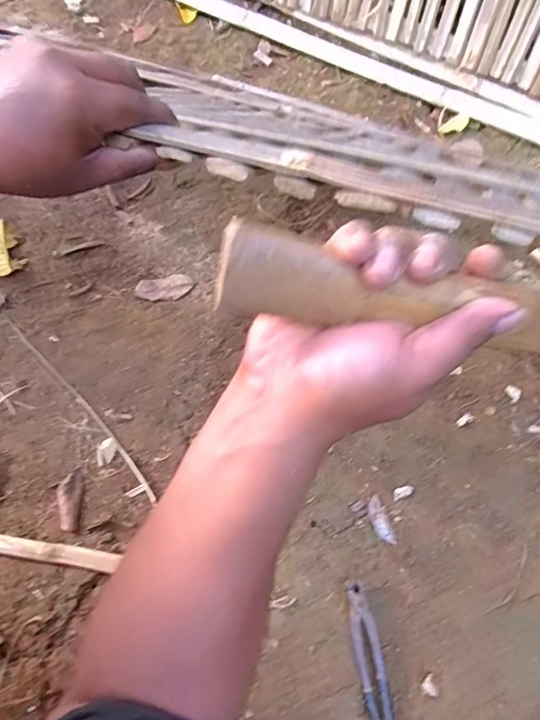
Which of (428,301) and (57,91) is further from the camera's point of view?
(57,91)

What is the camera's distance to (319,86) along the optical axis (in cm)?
115.7

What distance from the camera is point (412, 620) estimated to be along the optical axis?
59.4 centimetres

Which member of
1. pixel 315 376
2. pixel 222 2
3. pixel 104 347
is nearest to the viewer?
pixel 315 376

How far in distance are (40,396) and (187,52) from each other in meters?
0.961

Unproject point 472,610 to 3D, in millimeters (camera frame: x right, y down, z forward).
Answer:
(272, 337, 595)

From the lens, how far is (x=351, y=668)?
22.12 inches

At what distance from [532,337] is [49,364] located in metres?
0.751

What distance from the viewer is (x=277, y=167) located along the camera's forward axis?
0.296 metres

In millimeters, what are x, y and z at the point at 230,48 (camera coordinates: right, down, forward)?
(-93, -785, 1239)

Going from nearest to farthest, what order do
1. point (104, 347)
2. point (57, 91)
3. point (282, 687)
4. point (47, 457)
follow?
point (57, 91) → point (282, 687) → point (47, 457) → point (104, 347)

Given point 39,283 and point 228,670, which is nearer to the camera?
point 228,670

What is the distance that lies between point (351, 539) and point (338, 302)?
0.521 metres

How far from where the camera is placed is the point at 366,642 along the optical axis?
568 mm

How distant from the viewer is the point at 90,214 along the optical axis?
3.234 feet

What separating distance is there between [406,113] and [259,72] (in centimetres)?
37.5

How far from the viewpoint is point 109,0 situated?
52.28 inches

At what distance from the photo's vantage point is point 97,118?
29.8cm

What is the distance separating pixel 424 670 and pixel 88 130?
0.662m

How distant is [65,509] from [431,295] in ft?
2.105

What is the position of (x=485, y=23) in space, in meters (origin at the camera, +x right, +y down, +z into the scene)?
(0.499, -0.771, 1.078)

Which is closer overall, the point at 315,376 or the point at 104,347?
the point at 315,376

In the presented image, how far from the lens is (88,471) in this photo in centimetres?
71.6
